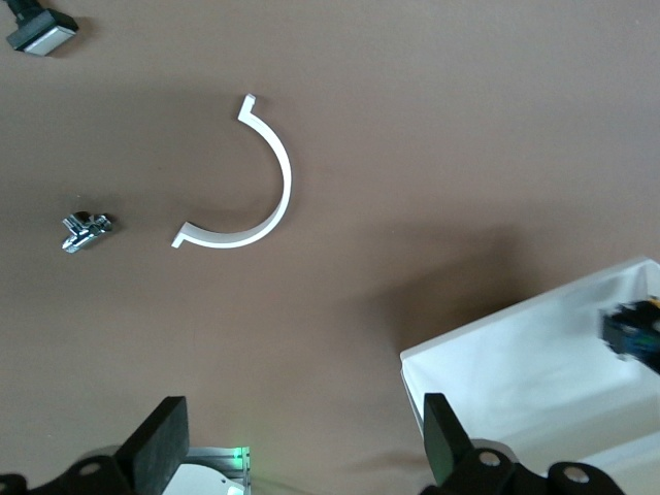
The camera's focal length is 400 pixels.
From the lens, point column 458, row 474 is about 9.9 cm away.
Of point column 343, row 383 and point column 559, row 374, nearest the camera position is point column 559, row 374.
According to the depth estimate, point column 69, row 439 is 62.5 cm from the camera.
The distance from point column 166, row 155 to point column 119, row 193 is 7.4 cm.
